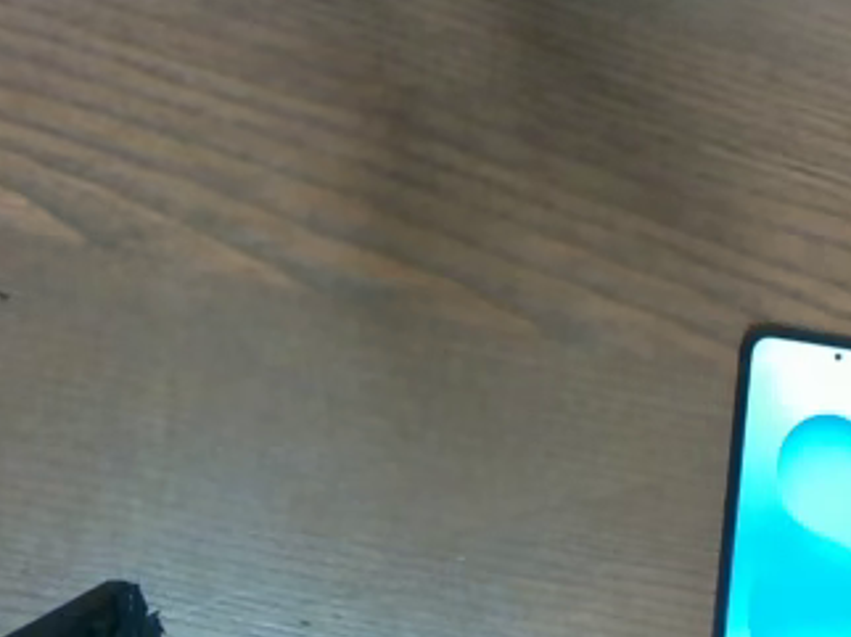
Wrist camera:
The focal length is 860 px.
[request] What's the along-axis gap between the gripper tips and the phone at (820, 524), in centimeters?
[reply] 18.7
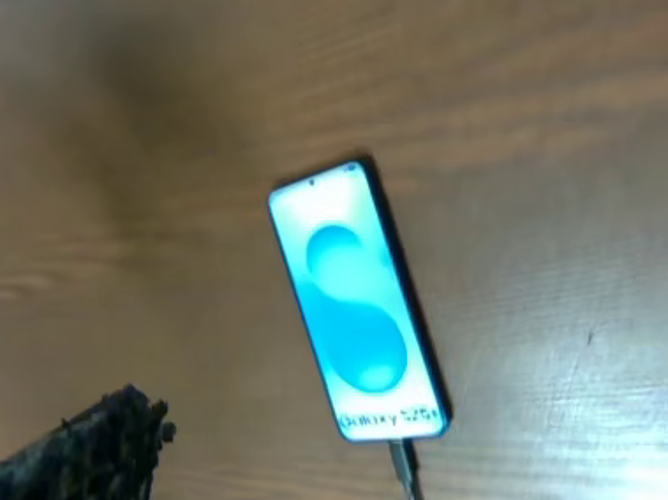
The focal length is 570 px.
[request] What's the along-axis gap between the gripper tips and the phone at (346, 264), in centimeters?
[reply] 21.0
